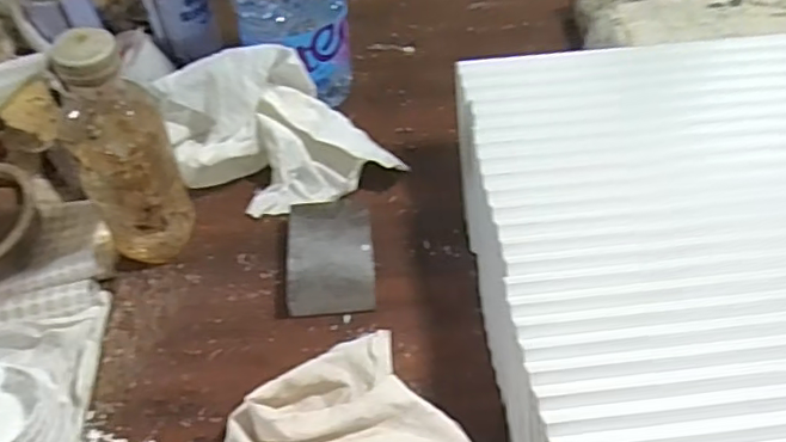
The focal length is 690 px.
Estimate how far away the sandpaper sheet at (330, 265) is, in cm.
56.5
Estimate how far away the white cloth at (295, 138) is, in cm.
61.3
